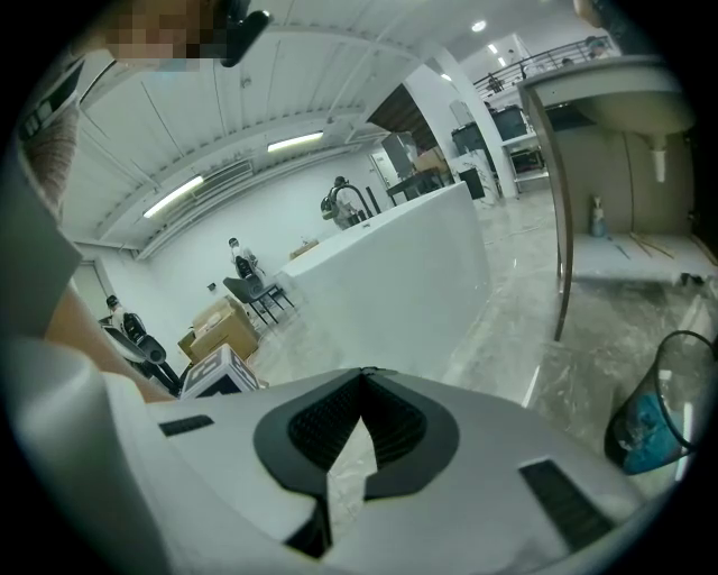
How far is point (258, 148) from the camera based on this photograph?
2572mm

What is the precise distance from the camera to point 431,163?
8.534 ft

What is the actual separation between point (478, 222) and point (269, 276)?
157.11 inches

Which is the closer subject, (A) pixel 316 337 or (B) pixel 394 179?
(A) pixel 316 337

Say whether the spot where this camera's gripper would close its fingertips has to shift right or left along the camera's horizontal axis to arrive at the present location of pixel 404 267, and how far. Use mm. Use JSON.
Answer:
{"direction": "right", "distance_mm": 124}

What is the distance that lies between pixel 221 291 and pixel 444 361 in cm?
440.7

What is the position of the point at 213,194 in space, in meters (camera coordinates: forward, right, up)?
(2.597, -2.997, 1.848)

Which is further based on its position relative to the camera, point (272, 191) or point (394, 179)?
point (394, 179)

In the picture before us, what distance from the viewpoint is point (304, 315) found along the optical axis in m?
1.847

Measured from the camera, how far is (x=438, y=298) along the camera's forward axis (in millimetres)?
520

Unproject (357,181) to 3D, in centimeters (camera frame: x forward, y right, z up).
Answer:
(449.5, -6.8, 301.2)

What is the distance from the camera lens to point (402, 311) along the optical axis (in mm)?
449

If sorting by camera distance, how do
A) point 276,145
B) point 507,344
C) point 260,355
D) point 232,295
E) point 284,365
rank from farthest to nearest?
point 232,295 → point 276,145 → point 260,355 → point 284,365 → point 507,344

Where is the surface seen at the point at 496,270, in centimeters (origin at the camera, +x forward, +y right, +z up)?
(87.6, 84.0, 9.0)

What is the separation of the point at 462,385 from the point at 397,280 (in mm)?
446

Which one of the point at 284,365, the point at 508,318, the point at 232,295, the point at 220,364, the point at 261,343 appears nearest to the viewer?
the point at 220,364

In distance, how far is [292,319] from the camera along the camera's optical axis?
6.291 ft

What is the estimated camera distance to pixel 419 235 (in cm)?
44.9

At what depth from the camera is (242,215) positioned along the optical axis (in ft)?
10.747

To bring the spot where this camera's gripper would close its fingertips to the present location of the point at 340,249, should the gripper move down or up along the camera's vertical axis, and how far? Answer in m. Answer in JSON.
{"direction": "up", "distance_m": 0.126}

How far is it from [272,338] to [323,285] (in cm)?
172.2

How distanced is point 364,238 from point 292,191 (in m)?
4.345

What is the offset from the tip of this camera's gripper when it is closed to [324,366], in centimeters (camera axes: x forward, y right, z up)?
(82.3, -19.8, -42.8)

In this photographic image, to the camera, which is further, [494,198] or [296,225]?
[296,225]

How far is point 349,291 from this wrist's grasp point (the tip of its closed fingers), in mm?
264

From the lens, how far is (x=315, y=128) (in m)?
2.841

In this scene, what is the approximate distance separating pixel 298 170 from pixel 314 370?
4.589 meters
